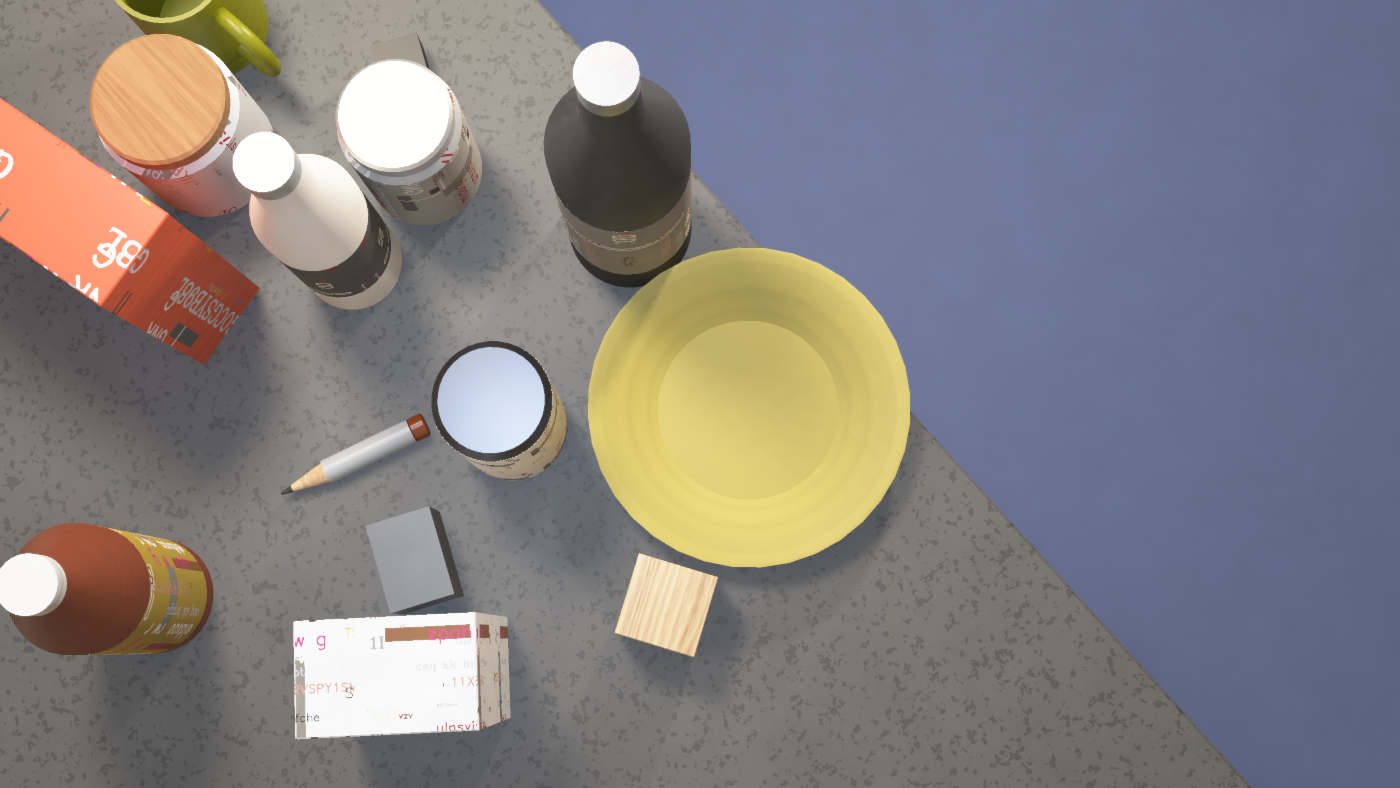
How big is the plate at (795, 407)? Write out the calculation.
Actual size ≈ 19.2 cm
Edge pixels: (588, 407), (909, 407)
Size in the image = 909 − 588 = 321 px
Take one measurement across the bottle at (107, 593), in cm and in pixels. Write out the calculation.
Actual size ≈ 6.6 cm
Edge pixels: (107, 528), (107, 654)
Size in the image = 654 − 528 = 126 px
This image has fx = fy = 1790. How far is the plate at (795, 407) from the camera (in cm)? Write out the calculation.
Depth = focal length × actual size ÷ size in the image = 1790 × 19.2 ÷ 321 = 107.1 cm
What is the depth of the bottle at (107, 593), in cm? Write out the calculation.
Depth = focal length × actual size ÷ size in the image = 1790 × 6.6 ÷ 126 = 93.8 cm
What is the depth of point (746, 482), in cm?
107.9
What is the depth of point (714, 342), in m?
1.09
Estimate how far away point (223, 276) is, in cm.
103.0
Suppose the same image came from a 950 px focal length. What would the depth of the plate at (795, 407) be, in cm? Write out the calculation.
Depth = focal length × actual size ÷ size in the image = 950 × 19.2 ÷ 321 = 56.8 cm
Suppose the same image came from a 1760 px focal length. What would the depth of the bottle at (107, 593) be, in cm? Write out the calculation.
Depth = focal length × actual size ÷ size in the image = 1760 × 6.6 ÷ 126 = 92.2 cm
